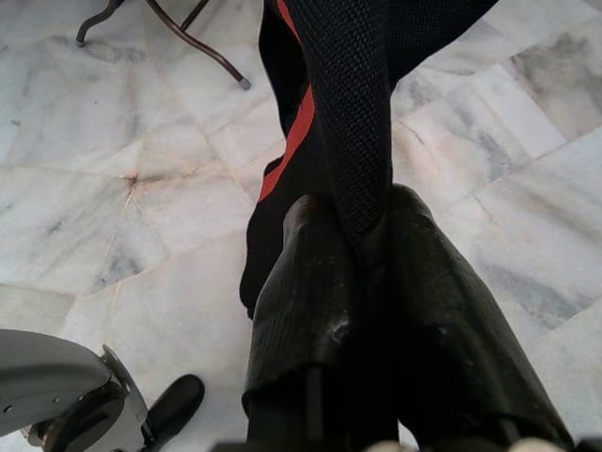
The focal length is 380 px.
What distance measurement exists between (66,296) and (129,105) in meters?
0.536

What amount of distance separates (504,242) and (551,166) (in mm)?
238

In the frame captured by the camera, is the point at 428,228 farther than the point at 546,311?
No

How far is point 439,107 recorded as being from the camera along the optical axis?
970 millimetres

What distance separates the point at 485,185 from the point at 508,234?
0.124m

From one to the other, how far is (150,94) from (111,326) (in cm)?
64.1

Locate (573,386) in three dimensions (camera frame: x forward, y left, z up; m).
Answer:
(0.670, -0.479, -0.292)

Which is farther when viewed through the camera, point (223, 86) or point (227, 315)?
point (223, 86)

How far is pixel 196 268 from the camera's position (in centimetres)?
80.9

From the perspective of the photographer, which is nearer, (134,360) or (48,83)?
(134,360)

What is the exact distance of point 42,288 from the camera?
0.810m

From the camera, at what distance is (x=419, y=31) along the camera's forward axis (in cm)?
8.0

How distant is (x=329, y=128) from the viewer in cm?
6.5

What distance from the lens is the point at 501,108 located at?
955 mm

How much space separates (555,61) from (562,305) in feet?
2.223

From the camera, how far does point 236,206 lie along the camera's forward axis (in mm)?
873

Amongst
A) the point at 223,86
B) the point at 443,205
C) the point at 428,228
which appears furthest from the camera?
the point at 223,86

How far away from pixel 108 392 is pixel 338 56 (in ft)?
1.272

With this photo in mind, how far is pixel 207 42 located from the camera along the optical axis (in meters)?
1.148

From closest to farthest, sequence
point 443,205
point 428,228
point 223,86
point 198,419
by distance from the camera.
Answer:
point 428,228 < point 198,419 < point 443,205 < point 223,86

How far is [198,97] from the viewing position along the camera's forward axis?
1.042m

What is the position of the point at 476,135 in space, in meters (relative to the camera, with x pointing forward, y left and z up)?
(0.925, -0.424, 0.210)

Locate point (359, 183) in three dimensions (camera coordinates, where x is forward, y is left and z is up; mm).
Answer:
(67, -10, 7)
